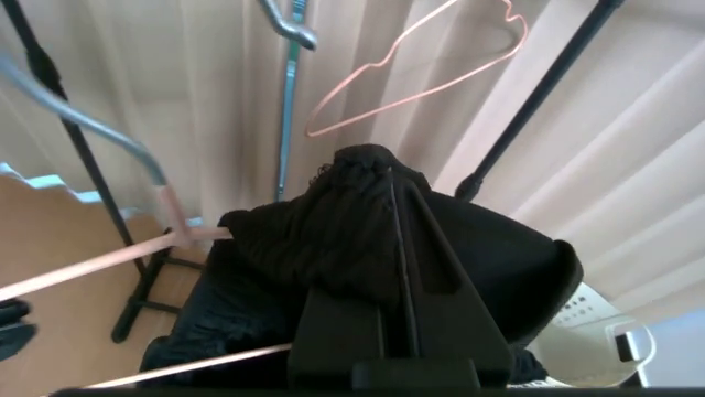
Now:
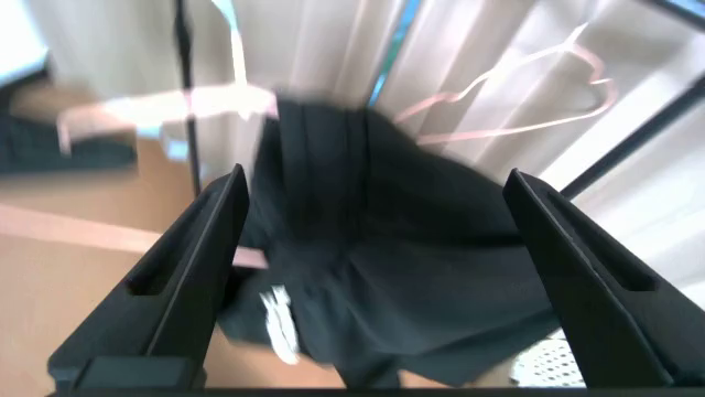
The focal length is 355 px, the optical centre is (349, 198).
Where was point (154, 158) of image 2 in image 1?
[59, 215]
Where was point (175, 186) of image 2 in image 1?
[95, 239]
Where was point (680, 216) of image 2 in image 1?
[598, 130]
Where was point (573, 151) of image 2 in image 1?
[497, 94]
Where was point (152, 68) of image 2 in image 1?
[20, 115]
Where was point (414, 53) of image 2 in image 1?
[318, 31]
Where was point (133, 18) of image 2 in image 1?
out of view
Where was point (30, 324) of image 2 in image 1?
out of view
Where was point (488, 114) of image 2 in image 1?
[407, 77]
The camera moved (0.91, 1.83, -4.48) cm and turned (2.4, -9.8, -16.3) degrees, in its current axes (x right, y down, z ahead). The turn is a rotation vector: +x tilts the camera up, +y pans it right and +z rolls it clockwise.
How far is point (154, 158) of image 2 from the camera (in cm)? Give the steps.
In image 1: (59, 215)
Lens distortion: small
Corrected for the turn = (59, 215) rotated by (-2.4, 9.8, 16.3) degrees = (152, 162)
Disparity in y = 162 - 158 = 4 px, too small to triangulate
Estimated depth ≈ 144.0 cm
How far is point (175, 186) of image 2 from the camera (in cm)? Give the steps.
In image 1: (95, 239)
Lens distortion: small
Corrected for the turn = (95, 239) rotated by (-2.4, 9.8, 16.3) degrees = (174, 191)
Disparity in y = 191 - 186 = 5 px, too small to triangulate
Estimated depth ≈ 139.6 cm
